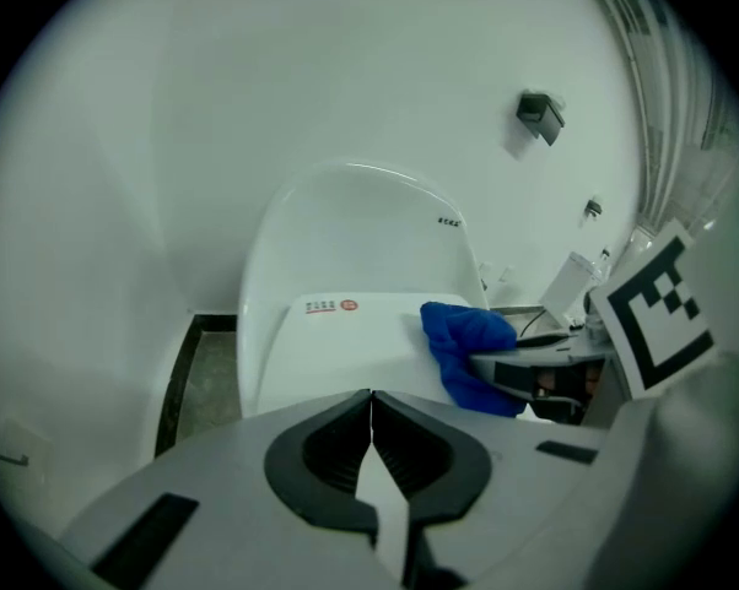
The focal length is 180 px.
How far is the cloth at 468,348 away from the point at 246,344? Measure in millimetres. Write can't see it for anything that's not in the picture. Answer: 220 millimeters
